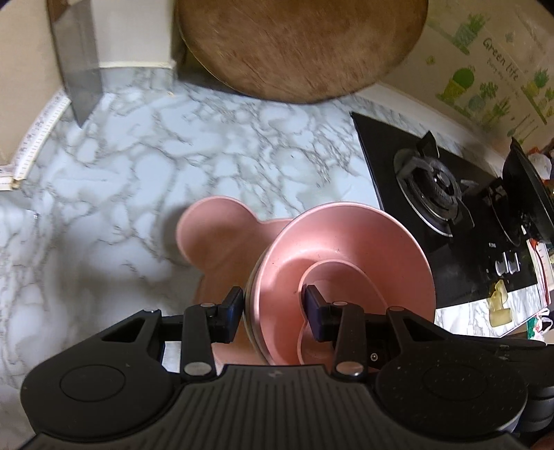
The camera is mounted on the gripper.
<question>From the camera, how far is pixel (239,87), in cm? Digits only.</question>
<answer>38.8</answer>
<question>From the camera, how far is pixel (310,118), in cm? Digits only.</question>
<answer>43.7</answer>
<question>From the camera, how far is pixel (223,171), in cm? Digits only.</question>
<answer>32.9</answer>
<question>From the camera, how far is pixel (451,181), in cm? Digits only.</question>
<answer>43.0</answer>
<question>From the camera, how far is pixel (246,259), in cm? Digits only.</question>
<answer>23.1</answer>
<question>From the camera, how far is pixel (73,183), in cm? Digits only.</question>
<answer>25.6</answer>
